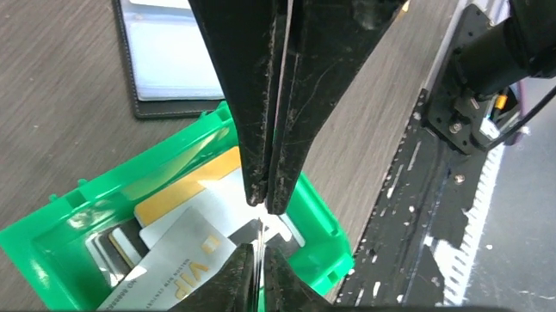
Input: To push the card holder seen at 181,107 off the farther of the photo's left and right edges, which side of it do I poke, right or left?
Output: Left.
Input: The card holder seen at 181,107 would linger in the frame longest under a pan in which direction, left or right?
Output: Left.
